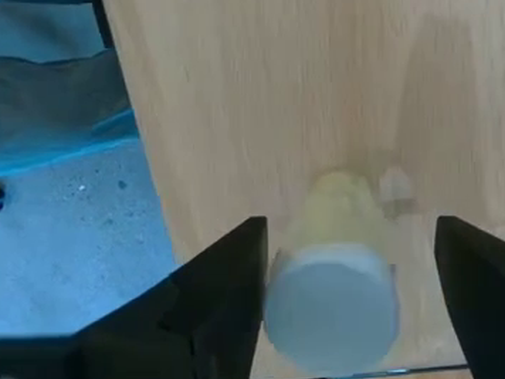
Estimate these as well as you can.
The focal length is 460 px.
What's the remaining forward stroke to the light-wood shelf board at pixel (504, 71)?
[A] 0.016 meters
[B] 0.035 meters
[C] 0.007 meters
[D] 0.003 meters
B

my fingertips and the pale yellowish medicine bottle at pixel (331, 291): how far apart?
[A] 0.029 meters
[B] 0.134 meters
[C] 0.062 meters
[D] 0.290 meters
A

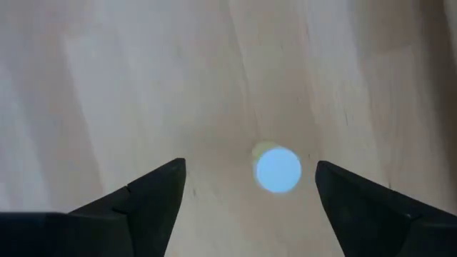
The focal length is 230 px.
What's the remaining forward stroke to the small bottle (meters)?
0.020 meters

